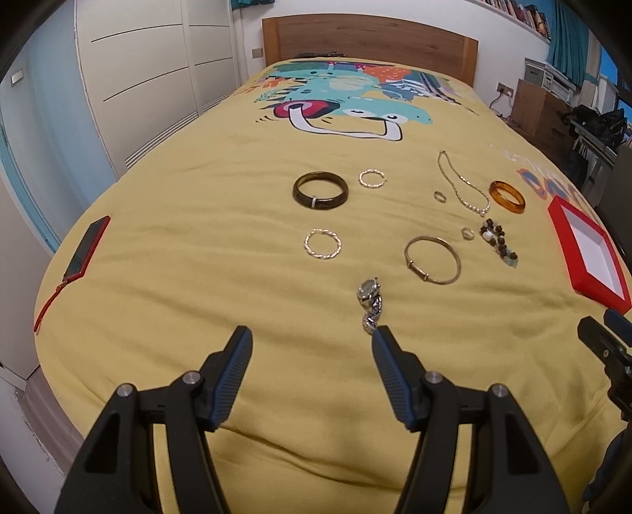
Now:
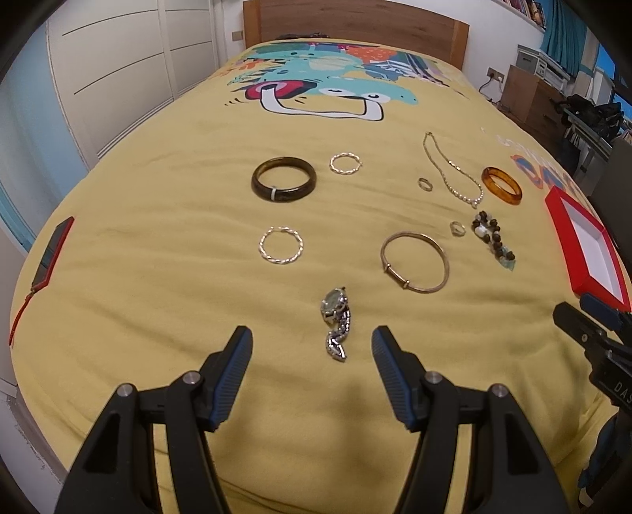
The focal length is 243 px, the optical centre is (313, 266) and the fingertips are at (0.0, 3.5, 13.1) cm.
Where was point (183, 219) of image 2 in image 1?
[231, 220]
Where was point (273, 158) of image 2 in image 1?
[311, 173]
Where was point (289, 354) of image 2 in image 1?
[332, 329]
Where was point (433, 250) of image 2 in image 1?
[447, 251]
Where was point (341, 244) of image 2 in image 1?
[371, 244]
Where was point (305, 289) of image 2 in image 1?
[344, 278]
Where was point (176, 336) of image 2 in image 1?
[230, 316]
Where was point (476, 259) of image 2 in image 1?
[483, 257]
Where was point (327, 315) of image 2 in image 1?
[363, 299]
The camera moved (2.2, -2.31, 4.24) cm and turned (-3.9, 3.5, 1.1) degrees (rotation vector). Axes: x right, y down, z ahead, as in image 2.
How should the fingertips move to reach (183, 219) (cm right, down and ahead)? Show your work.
In image 1: (231, 220)
Lens distortion: too large to triangulate
Depth ≈ 23.9 cm
Right of the camera ≈ -14.4 cm
Down from the camera ≈ -5.2 cm
Offset = (right, down, depth) - fingertips = (-14.4, -5.2, 23.9) - (0.0, 3.5, 13.1) = (-14.4, -8.7, 10.8) cm
If I closed now, would that point be between the fingertips? no
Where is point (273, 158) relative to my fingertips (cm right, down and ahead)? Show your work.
In image 1: (311, 173)
Lens distortion: too large to triangulate
Depth ≈ 28.0 cm
Right of the camera ≈ -4.9 cm
Down from the camera ≈ -13.4 cm
Offset = (right, down, depth) - fingertips = (-4.9, -13.4, 28.0) - (0.0, 3.5, 13.1) = (-4.9, -16.9, 14.9) cm
If I closed now, would that point be between the fingertips? no
